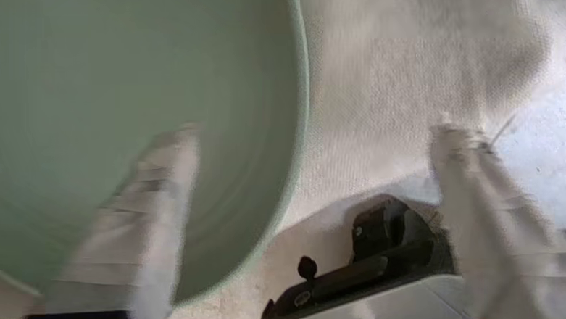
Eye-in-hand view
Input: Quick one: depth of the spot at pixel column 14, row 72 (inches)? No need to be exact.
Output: about 7 in
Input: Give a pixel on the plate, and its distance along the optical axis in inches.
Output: column 52, row 66, 7 in
